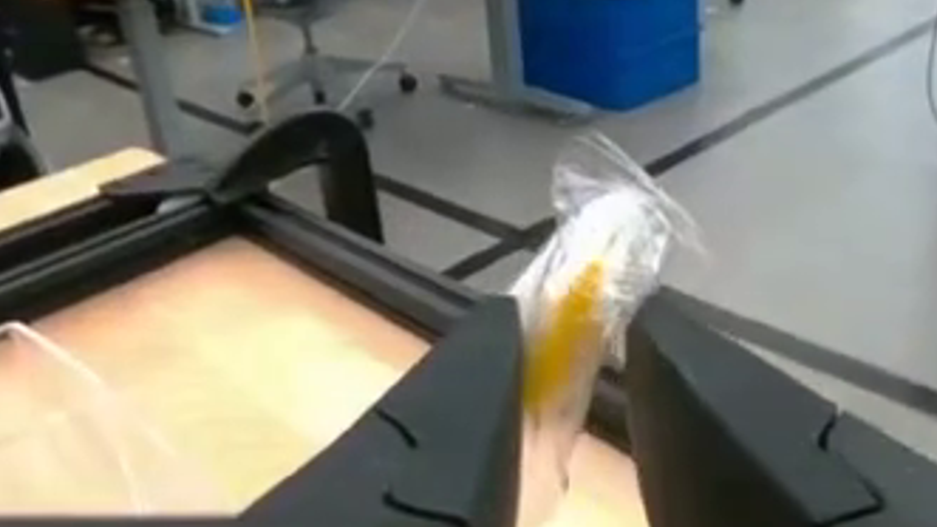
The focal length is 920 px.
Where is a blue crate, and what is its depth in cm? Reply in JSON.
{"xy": [607, 38], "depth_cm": 283.5}
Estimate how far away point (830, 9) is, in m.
3.736
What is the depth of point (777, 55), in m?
3.291
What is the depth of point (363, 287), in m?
0.407
